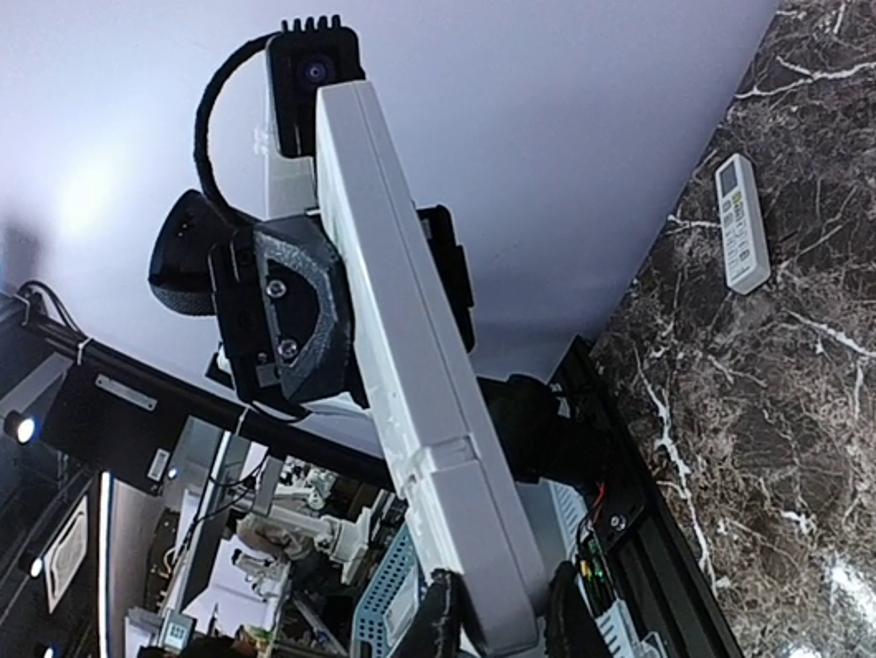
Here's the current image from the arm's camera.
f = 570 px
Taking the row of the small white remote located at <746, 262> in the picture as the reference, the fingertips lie below it.
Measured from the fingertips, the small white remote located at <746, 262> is 40 centimetres away.
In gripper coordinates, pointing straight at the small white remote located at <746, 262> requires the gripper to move down.
